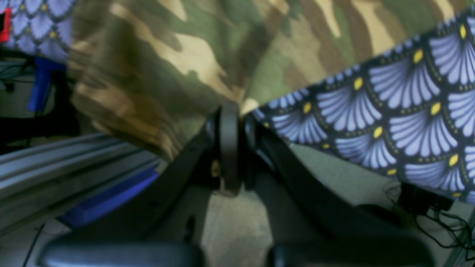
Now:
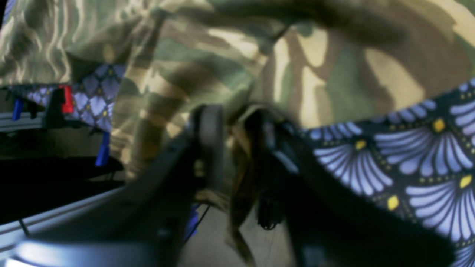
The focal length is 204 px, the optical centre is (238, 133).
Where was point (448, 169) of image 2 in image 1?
[421, 99]
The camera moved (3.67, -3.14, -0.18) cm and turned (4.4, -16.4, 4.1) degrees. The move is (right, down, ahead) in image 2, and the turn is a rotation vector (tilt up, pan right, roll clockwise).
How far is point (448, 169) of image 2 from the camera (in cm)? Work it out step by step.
Match in image 1: (421, 99)
Lens distortion: small
With the camera's turn undone = (421, 99) rotated by (-4.4, 16.4, -4.1) degrees = (559, 84)
Parallax in x = 559 - 448 = 111 px
Pixels from centre = 559 - 238 = 321 px
Depth = (focal length * move right - pixels from centre * move ahead) / parallax = (204 * 3.67 - 321 * (-0.18)) / 111 = (748.68 - (-57.78)) / 111 = 806.46 / 111 = 7.3 cm
